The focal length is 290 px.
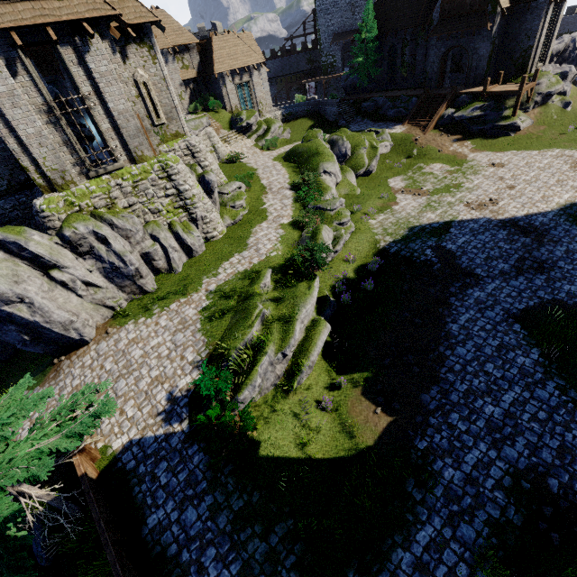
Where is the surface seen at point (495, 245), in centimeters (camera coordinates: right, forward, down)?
(1179, 1644, -244)

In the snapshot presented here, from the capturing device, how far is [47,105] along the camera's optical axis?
40.7 feet

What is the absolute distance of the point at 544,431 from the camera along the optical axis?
9.36 m

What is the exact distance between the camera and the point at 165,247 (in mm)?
15742

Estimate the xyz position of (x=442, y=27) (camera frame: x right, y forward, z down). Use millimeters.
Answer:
(15735, 29531, -26717)

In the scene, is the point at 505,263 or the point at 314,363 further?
the point at 505,263

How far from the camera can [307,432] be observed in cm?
1023

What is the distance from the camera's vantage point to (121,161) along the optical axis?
14.8m

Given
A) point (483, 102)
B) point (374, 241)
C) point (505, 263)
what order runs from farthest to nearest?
point (483, 102), point (374, 241), point (505, 263)

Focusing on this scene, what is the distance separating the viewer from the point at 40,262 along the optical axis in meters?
12.8

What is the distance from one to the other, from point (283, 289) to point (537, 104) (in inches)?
1342

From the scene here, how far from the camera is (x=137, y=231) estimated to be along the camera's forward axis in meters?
14.8

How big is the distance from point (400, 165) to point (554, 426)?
24.3 metres

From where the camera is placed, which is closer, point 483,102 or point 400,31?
point 483,102

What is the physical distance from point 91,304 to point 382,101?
3710 cm

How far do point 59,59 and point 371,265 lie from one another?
17.3 metres

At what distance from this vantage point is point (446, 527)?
8.06 m

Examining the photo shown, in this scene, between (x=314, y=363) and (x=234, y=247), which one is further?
(x=234, y=247)

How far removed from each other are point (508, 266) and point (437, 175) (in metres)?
12.8

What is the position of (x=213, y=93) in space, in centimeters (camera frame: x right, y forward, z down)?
(-902, 3456, -2338)

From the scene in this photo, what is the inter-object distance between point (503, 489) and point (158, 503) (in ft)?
34.0

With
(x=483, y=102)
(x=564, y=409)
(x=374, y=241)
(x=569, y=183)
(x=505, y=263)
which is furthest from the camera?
(x=483, y=102)

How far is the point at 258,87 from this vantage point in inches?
1416
